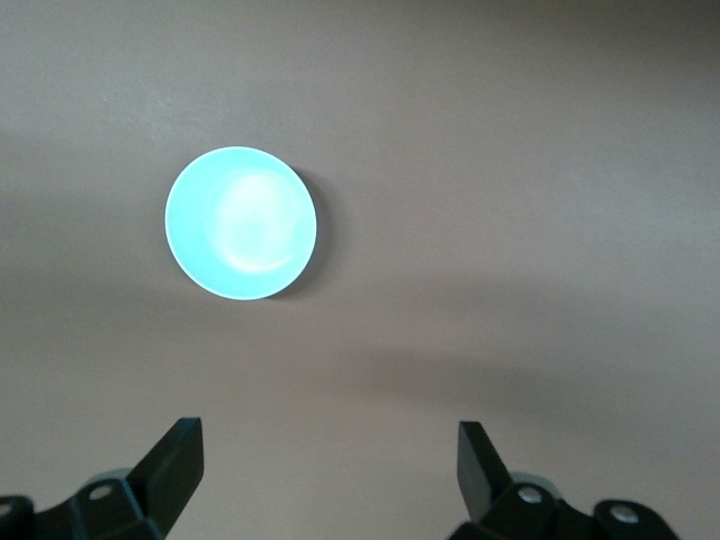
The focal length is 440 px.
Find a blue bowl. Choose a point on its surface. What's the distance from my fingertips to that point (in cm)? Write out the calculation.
Where the fingertips would meet: pixel (334, 430), depth ≈ 16.4 cm
Blue bowl: pixel (242, 223), depth ≈ 37.8 cm
Forward = object depth - fingertip depth = 37.8 - 16.4 = 21.4 cm
Right of the fingertips ≈ -9.4 cm
Down from the fingertips ≈ -10.2 cm
Straight-line distance = √(forward² + right² + down²) = √(21.4² + (-9.4)² + (-10.2)²) = 25.5 cm
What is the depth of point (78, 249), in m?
0.392
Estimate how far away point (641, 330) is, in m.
0.393
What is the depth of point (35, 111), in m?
0.372
